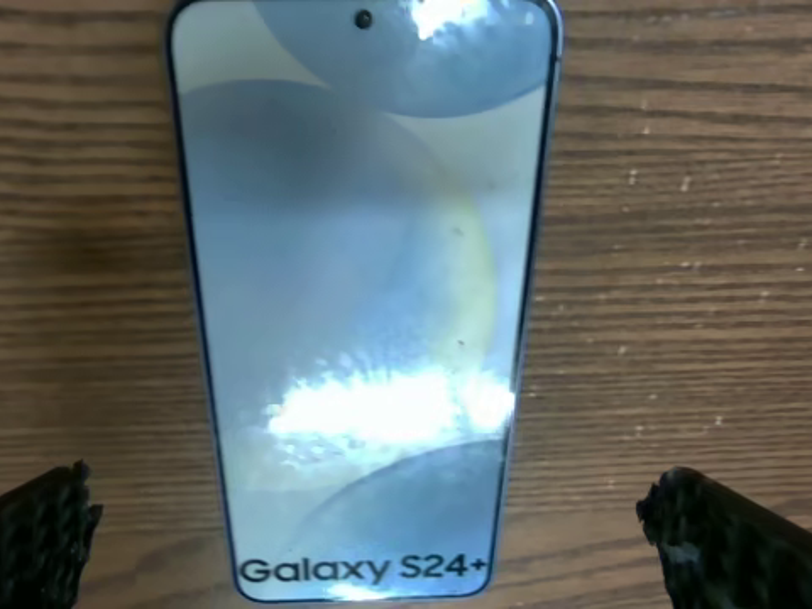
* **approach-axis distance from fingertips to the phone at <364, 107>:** 1.7 in
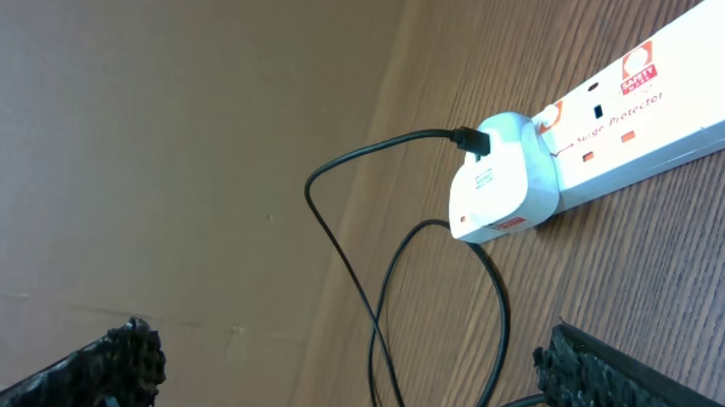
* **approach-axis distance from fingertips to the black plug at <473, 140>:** 6.3 in
